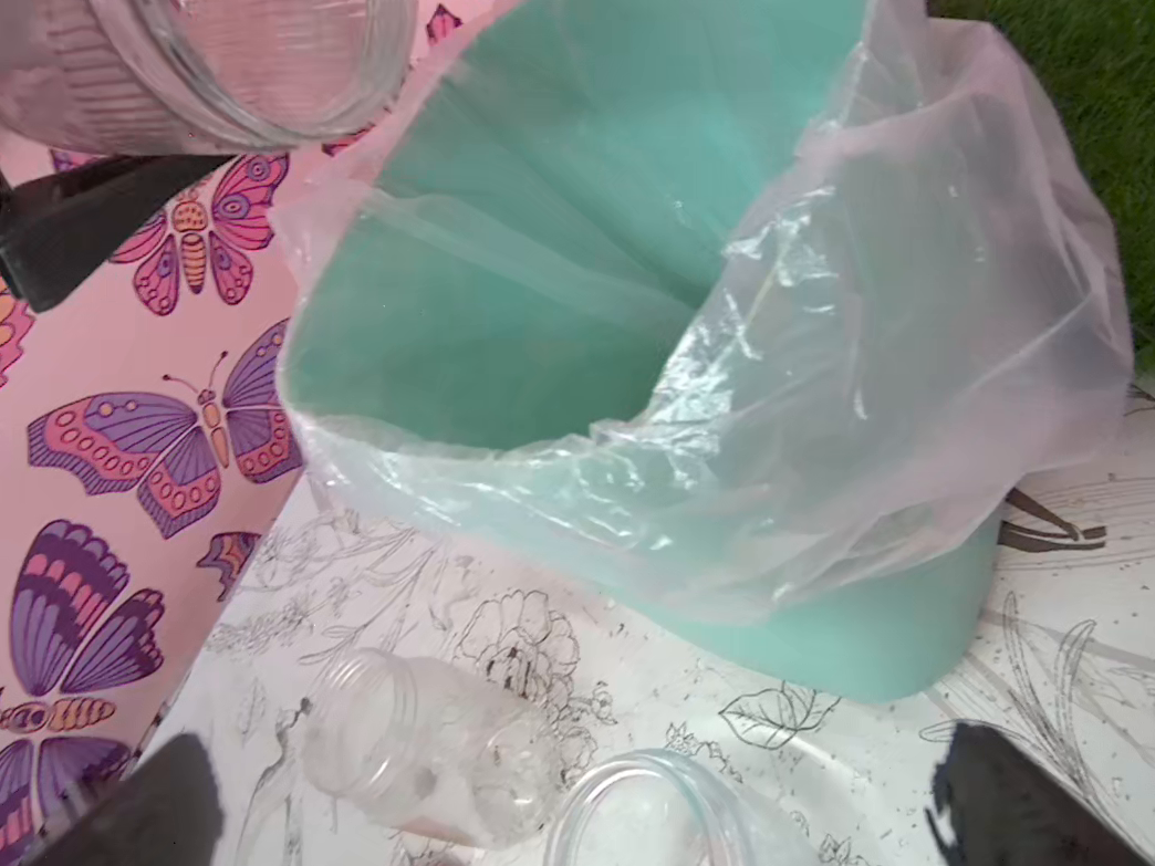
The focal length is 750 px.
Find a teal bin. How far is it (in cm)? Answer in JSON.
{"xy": [709, 321], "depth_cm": 15.5}
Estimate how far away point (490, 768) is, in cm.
37.9
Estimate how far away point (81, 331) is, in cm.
67.8
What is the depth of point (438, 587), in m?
0.555
